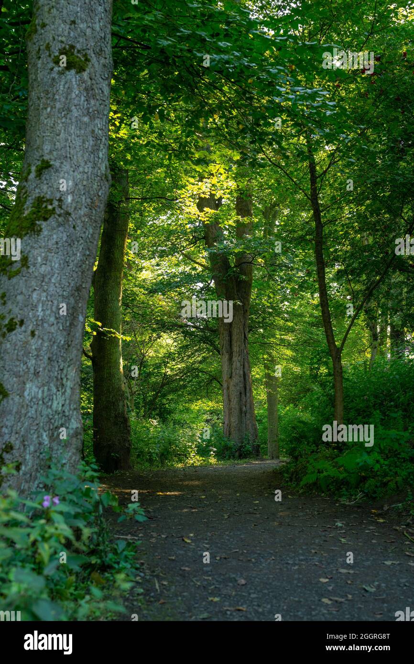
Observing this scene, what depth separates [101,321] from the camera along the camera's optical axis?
37.4 ft

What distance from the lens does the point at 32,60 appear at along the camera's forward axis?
4.64 m

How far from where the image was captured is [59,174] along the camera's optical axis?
14.3ft

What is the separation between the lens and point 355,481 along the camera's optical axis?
7438mm

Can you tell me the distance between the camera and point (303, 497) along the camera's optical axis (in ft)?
26.2

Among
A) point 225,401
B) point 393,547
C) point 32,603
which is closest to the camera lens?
point 32,603

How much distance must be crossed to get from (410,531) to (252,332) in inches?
524

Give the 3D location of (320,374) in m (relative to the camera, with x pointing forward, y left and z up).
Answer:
(10.30, -2.30, -0.87)

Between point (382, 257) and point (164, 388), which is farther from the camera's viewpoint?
point (164, 388)

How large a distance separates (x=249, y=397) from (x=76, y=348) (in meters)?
12.9

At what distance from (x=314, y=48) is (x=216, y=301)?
35.7ft

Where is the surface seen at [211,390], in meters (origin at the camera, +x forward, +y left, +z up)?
(21.61, -0.17, -2.47)

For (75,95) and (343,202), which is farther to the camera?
(343,202)

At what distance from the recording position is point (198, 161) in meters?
8.71

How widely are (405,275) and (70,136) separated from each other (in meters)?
7.39

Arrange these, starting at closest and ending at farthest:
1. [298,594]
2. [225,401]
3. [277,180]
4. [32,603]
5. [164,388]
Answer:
[32,603] < [298,594] < [277,180] < [225,401] < [164,388]

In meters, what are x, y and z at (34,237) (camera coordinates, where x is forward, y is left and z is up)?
(4.20, 1.43, 0.79)

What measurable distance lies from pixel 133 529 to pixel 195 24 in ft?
20.8

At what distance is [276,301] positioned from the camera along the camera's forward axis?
61.5 ft

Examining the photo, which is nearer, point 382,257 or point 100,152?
point 100,152

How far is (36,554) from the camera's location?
10.4 ft

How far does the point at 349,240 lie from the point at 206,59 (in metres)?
4.61

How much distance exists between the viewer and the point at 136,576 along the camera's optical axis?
4.31 metres
